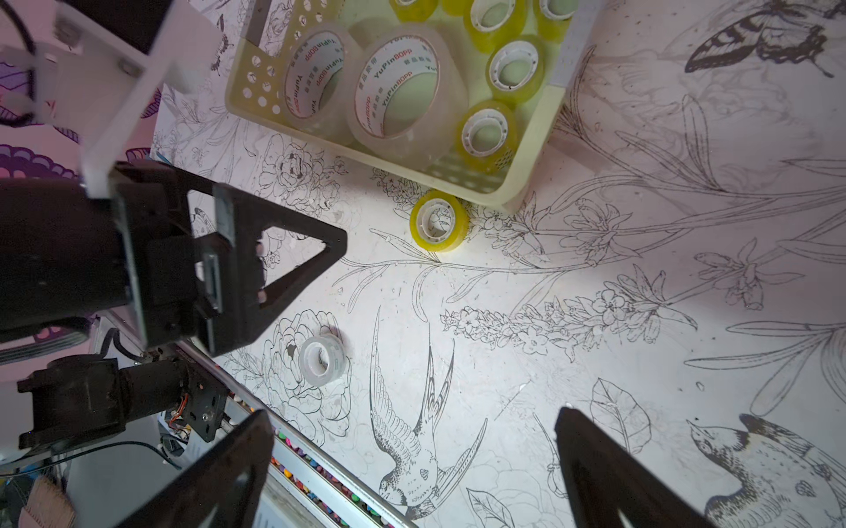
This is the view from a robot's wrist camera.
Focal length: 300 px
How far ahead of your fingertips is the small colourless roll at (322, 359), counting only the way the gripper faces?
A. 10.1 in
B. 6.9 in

B

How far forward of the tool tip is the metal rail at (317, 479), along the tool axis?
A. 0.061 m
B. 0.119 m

B

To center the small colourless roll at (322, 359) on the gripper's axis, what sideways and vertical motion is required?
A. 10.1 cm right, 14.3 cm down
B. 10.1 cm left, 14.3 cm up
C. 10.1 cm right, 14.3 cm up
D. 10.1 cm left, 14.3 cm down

D

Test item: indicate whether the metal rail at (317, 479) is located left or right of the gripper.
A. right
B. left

B

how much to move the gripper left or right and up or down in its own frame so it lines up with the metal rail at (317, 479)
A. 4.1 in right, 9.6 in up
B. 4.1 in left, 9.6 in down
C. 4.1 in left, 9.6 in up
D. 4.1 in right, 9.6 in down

B

